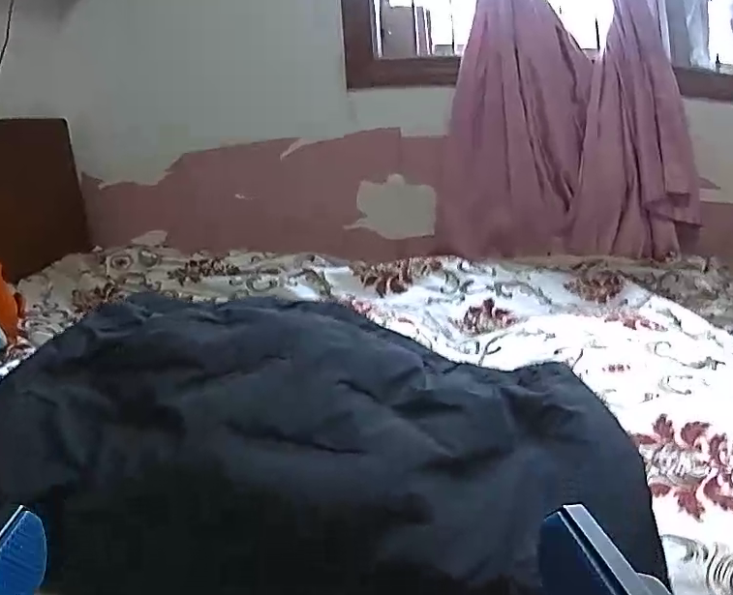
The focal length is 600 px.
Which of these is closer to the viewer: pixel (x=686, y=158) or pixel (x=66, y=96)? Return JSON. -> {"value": "pixel (x=686, y=158)"}
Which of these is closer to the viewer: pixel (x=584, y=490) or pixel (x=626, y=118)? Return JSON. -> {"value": "pixel (x=584, y=490)"}
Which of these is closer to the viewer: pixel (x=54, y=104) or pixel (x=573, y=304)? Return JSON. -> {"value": "pixel (x=573, y=304)"}
